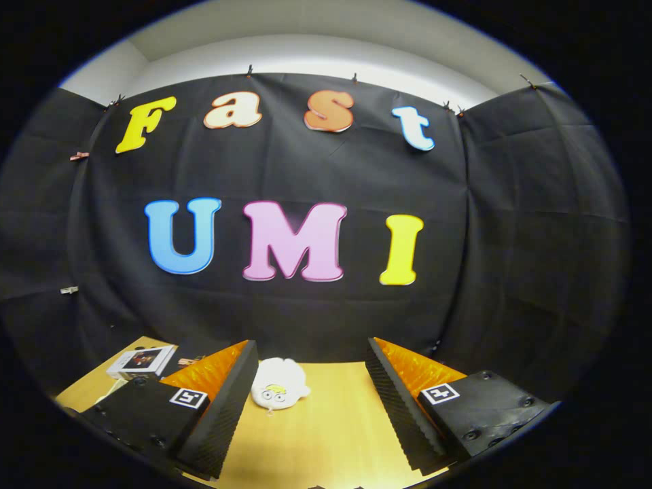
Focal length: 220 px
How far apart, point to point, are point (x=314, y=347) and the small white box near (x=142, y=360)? approximately 66.5 cm
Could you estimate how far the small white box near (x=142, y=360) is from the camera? approximately 41.4 cm
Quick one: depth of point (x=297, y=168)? approximately 77.9 cm
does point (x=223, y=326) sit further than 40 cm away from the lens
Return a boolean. true
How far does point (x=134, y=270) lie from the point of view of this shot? approximately 66.6 cm
